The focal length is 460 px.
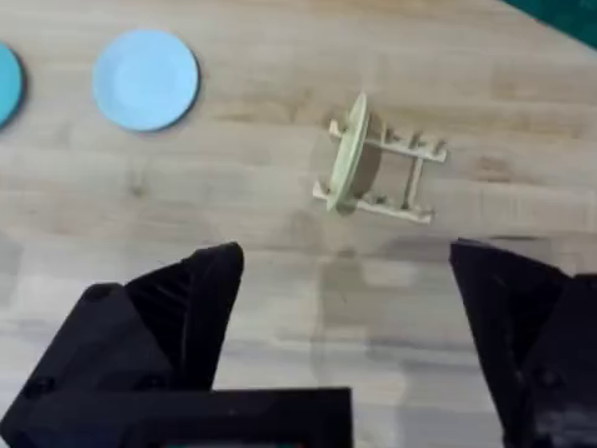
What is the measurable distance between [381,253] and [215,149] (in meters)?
0.211

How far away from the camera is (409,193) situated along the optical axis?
1.557ft

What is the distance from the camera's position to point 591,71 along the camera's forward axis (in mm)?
470

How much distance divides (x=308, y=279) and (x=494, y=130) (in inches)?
10.11

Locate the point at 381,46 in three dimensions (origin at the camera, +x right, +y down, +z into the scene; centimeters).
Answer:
(9.2, -19.7, 49.8)

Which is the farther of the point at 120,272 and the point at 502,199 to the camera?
the point at 120,272

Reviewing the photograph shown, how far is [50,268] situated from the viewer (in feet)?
1.694

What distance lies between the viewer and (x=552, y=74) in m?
0.474

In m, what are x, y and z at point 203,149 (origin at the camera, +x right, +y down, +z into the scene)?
(-0.102, -0.081, 0.510)

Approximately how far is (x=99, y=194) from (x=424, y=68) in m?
0.380

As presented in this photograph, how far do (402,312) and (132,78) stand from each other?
388 mm

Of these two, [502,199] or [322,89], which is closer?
[502,199]

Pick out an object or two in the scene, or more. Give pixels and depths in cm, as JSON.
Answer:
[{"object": "rack", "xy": [391, 177], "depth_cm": 48.3}]

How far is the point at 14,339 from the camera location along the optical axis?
51.3 cm

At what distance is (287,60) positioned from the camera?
0.509 meters

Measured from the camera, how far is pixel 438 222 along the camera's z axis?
0.474m

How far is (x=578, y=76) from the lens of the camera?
0.471 meters
